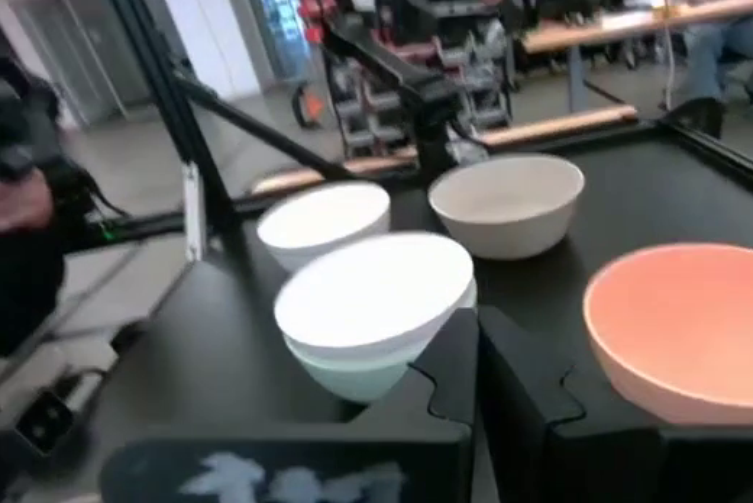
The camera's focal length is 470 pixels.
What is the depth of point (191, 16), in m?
4.49
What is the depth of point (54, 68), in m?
4.40
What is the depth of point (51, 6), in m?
4.23
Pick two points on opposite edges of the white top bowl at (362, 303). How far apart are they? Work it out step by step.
Physical span ≈ 14.1 cm
Edge pixels: (283, 331), (471, 261)
Apparent span = √((471 - 283)² + (331 - 261)²) = 201 px
